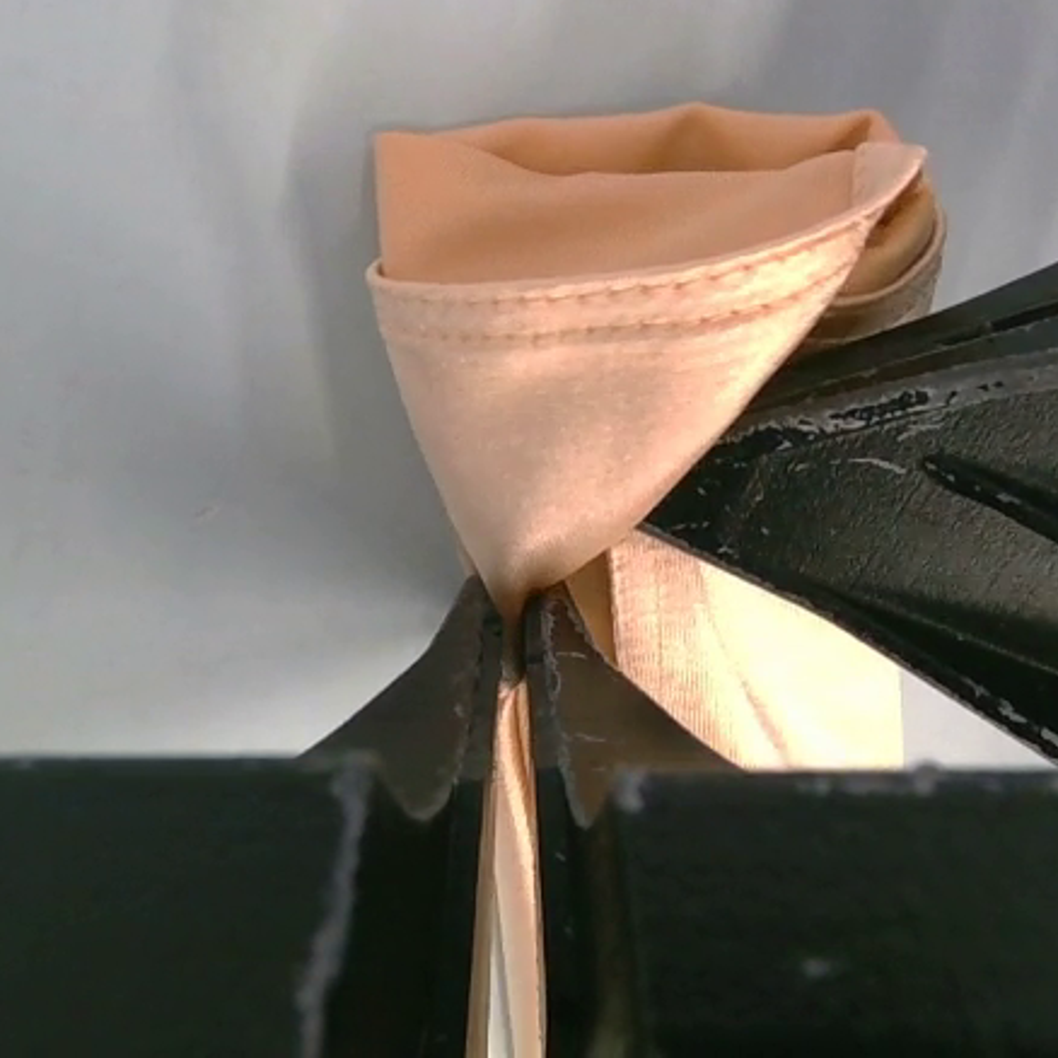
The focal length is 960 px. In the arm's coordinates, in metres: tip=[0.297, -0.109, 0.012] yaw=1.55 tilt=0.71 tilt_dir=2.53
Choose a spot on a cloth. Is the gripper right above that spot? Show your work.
Cloth: at (595, 283)
Where the gripper would land: (499, 601)
Error right in the image ≈ -0.005 m (measured in the arm's xy plane; from this camera angle, the point appears right of the landing spot)
Error up in the image ≈ 0.052 m
Image right, in the arm's axes = (cos(yaw), sin(yaw)) = (cos(1.55), sin(1.55)) = (0.021, 1.000)
Image up, in the arm's axes = (-sin(yaw), cos(yaw)) = (-1.000, 0.021)
Move = error right · image right + error up · image up = -0.005 · (0.021, 1.000) + 0.052 · (-1.000, 0.021) = (-0.052, -0.004) m
Goal = tip + move = (0.297, -0.109) + (-0.052, -0.004) = (0.245, -0.113) m
Length of the move = √((-0.052)² + (-0.004)²) = 0.052 m
Lined up (within 0.02 m)? 0.052 ≥ 0.02, so no
